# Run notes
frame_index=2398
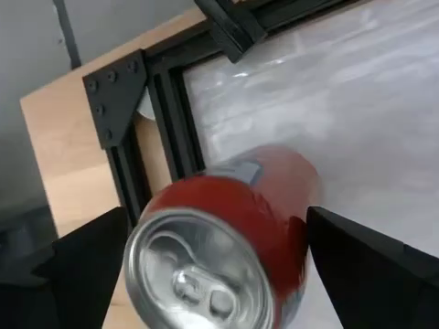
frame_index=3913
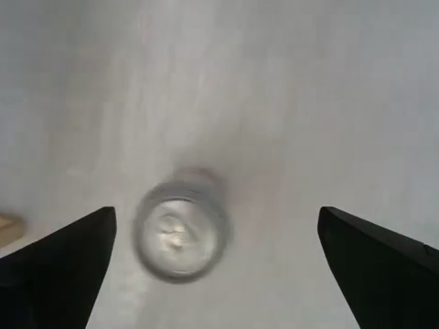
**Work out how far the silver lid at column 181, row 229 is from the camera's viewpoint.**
~190 millimetres

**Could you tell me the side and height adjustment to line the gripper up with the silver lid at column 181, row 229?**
left by 14 millimetres; down by 47 millimetres

